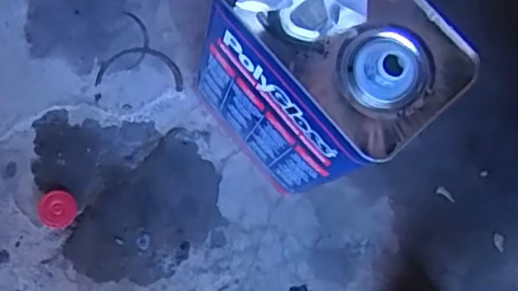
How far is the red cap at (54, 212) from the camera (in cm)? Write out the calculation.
Endpoints: (36, 209), (78, 209)
Actual span ≈ 4.4 cm
Span in the image = 78 − 36 = 42 px
Focal length ≈ 560 px
Distance from the camera = focal length × actual span ÷ span in the image = 560 × 4.4 ÷ 42 = 58.7 cm
